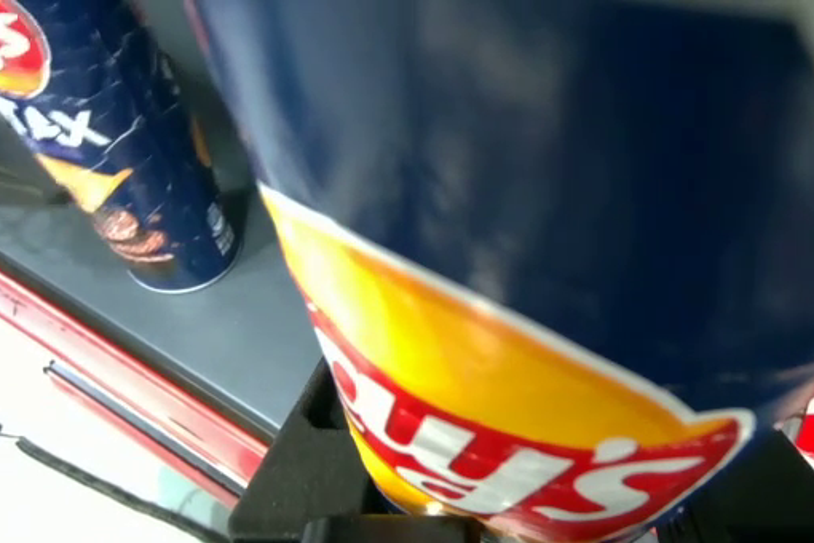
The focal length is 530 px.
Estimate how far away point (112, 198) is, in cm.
24.0
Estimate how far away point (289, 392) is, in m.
0.285
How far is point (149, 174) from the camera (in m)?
0.240
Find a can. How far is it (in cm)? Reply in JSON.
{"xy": [71, 71], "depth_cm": 19.0}
